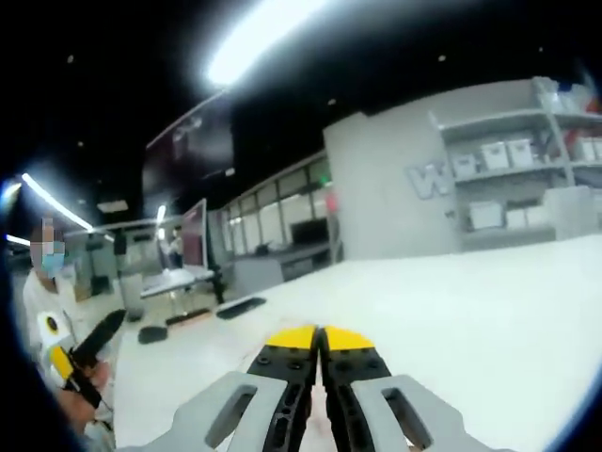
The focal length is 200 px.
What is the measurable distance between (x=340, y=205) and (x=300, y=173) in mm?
1678

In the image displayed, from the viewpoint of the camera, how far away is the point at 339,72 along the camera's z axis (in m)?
1.714

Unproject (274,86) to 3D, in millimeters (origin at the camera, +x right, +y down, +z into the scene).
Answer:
(-475, -1766, 1863)

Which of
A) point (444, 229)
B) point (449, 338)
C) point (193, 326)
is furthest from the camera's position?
point (444, 229)

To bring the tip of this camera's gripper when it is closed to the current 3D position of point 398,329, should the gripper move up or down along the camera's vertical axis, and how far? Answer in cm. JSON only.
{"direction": "down", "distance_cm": 13.1}

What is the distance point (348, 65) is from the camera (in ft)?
5.202

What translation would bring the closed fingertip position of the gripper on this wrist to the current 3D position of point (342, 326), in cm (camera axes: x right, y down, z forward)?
(5.2, 14.7, 27.6)

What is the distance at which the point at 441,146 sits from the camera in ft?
5.073

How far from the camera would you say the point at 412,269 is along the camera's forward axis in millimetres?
743

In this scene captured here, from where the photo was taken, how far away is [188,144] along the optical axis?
0.582 m

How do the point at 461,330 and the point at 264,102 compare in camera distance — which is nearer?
the point at 461,330

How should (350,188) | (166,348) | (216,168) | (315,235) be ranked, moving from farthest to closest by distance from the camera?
(315,235)
(350,188)
(216,168)
(166,348)

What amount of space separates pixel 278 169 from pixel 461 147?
12.268 feet

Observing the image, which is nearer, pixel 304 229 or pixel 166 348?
pixel 166 348

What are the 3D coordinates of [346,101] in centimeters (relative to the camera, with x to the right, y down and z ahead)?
(44.4, -181.1, 225.5)

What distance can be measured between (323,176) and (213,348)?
376.1 centimetres

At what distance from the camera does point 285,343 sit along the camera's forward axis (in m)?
0.087

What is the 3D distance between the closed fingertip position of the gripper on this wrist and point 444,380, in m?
0.208

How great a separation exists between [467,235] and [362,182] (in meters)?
1.586

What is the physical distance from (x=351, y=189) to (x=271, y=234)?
258.3 cm

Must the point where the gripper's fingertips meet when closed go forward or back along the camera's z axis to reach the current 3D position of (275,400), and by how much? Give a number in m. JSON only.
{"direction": "back", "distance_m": 0.082}

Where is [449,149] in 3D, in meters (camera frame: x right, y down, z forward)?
(1.628, -1.024, 1.838)

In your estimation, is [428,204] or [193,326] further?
[428,204]

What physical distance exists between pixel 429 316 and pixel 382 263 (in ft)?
2.264

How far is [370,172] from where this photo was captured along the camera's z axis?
2616 mm

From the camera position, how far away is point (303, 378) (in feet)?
0.200

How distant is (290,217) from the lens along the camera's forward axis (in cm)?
439.3
